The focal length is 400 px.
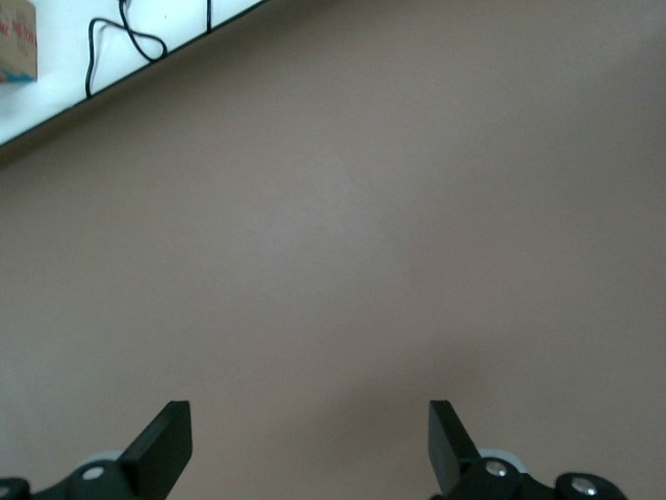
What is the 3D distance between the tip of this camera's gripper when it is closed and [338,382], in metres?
0.453

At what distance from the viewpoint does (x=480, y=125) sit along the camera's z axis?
60.4 cm

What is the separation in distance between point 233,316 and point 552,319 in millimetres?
472

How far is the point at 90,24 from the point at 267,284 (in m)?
0.515

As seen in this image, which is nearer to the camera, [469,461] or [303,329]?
[469,461]

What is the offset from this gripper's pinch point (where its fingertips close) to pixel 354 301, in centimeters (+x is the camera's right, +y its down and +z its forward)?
(3.7, 0.8, 43.9)

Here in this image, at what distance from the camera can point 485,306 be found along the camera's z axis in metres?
0.592

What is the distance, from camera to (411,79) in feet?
2.009

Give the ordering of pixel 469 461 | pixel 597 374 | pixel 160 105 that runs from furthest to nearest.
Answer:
pixel 160 105
pixel 597 374
pixel 469 461

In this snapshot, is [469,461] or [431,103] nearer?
[469,461]

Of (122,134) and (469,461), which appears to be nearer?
(469,461)

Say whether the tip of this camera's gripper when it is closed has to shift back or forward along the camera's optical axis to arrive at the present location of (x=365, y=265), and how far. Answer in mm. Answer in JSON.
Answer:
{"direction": "forward", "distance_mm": 440}

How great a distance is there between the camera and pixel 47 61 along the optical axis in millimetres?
652

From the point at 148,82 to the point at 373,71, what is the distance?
13.99 inches

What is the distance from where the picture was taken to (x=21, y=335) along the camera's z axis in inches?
24.71

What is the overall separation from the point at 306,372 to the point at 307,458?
5.03 inches

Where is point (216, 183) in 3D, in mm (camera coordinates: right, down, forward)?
(-184, -109, 621)

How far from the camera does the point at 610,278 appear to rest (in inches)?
23.01

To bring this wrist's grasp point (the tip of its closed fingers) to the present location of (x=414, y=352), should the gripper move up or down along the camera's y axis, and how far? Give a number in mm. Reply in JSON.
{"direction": "down", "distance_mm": 82}

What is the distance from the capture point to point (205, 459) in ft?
1.983

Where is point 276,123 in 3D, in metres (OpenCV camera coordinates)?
(-0.092, -0.202, 0.620)

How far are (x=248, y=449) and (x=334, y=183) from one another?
42.0 centimetres

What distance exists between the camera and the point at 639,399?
57.5 cm

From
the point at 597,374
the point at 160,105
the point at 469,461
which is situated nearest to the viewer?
the point at 469,461

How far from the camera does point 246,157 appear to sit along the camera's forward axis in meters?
0.621

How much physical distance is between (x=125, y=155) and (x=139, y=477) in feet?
2.054

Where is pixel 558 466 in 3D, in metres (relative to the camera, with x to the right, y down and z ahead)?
(0.321, 0.306, 0.578)
